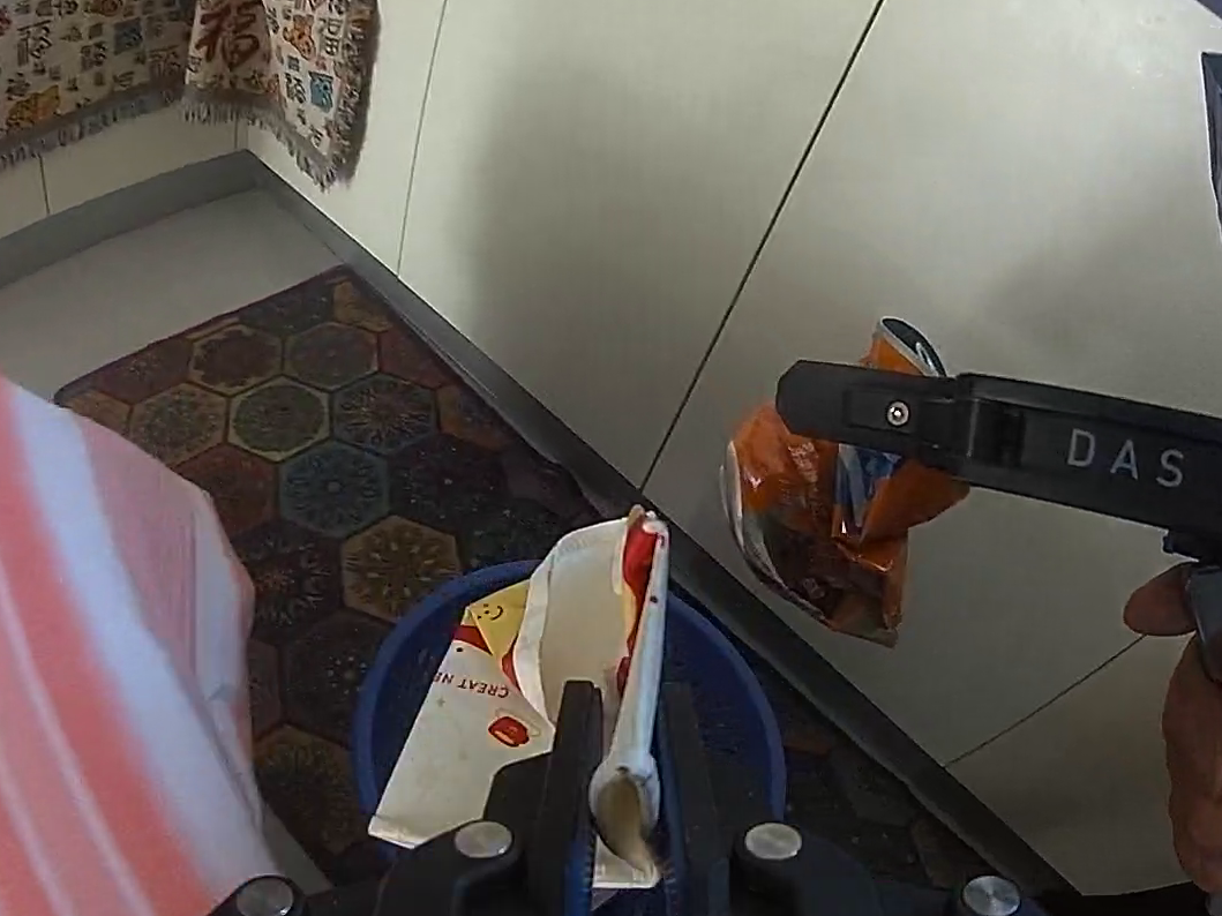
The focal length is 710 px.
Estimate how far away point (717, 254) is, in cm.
51.8
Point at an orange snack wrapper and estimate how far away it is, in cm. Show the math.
Position in the image: (822, 524)
Edges: (722, 468), (905, 558)
Size in the image = √((905 - 722)² + (558 - 468)²) = 204 px
Real size ≈ 5.4 cm
Depth = focal length · real size / size in the image = 710 · 5.4 / 204 = 18.8 cm
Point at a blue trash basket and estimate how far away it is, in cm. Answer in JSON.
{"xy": [395, 697], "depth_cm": 38.3}
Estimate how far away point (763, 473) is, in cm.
18.0
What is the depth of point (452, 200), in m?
0.68
